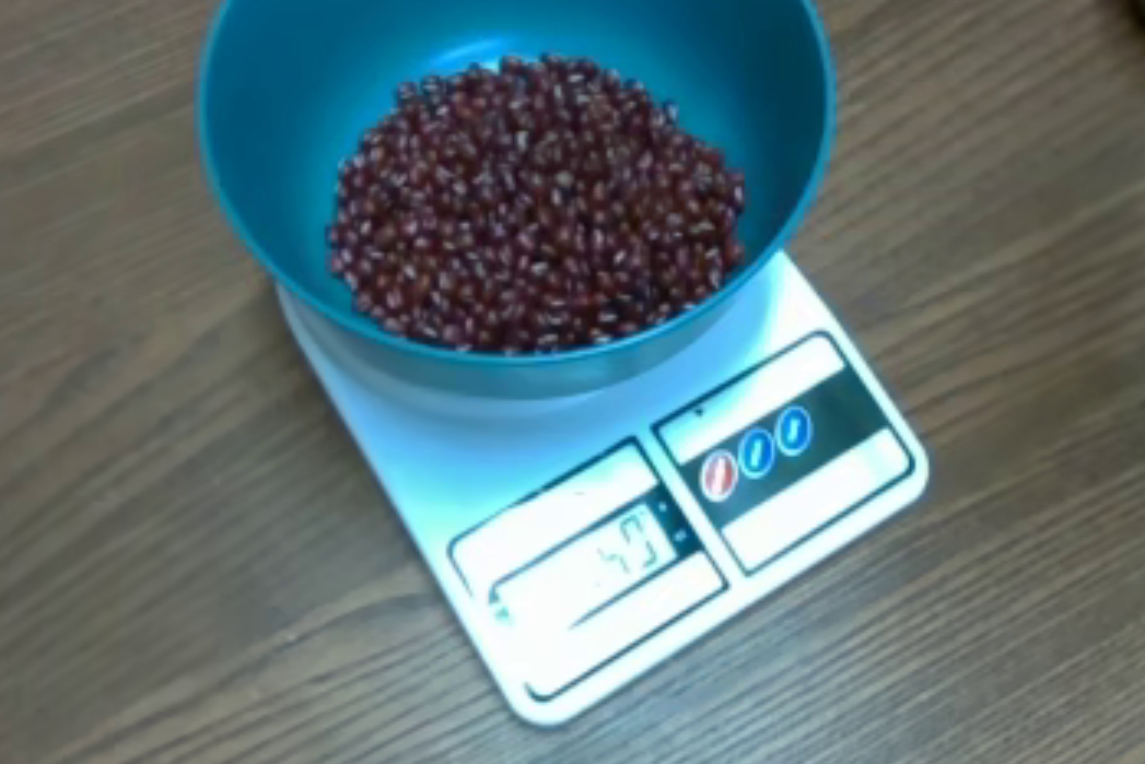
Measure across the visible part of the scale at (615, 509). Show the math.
Actual size ~ 15.1 cm
Opposite edges: (405, 520), (808, 287)
Size in pixels = sqrt((808 - 405)**2 + (520 - 287)**2) = 466 px
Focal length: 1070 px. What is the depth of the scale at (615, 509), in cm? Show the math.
Distance from the camera = focal length * actual size / size in pixels = 1070 * 15.1 / 466 = 34.7 cm
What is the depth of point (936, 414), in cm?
36.5
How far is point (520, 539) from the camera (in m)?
0.32
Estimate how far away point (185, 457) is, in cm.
34.9
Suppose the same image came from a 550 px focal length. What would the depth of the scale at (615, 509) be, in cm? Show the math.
Distance from the camera = focal length * actual size / size in pixels = 550 * 15.1 / 466 = 17.8 cm
